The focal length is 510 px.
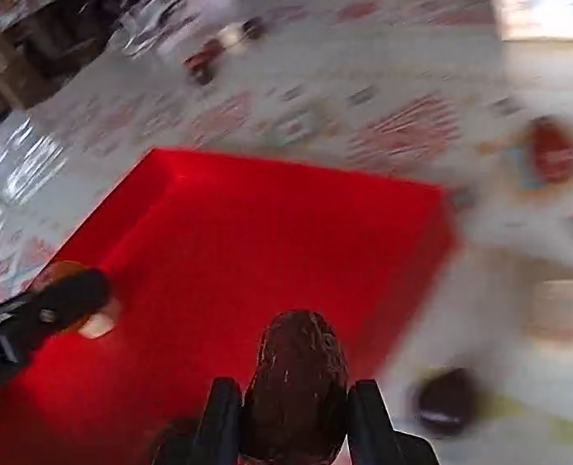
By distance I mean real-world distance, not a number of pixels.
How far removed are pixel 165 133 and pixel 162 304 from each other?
22.5cm

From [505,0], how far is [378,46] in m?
0.13

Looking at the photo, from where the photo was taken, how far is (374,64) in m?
0.41

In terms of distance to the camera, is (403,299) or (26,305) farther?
(403,299)

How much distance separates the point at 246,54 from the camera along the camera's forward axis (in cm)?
53.6

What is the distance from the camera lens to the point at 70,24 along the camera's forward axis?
367.9 cm

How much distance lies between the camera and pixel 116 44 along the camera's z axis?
83.4 centimetres

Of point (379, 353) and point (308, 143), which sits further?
point (308, 143)

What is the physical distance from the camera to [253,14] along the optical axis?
24.92 inches

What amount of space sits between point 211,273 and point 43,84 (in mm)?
4376

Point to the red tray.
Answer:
(255, 220)

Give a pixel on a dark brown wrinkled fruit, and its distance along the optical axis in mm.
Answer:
[297,402], 113 mm

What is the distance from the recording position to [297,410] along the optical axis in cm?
11.2

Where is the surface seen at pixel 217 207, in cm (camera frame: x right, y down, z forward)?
(-4.6, -1.7, 34.0)

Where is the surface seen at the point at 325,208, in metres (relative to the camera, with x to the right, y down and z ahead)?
(0.022, -0.014, 0.292)

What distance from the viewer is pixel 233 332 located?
10.16 inches

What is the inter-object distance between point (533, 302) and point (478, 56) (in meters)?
0.23

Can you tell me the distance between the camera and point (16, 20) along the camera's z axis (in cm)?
371.7

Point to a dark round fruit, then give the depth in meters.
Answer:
[447, 402], 0.169 meters

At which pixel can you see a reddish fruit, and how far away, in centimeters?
(553,150), 22.4 centimeters

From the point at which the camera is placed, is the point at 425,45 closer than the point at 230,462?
No
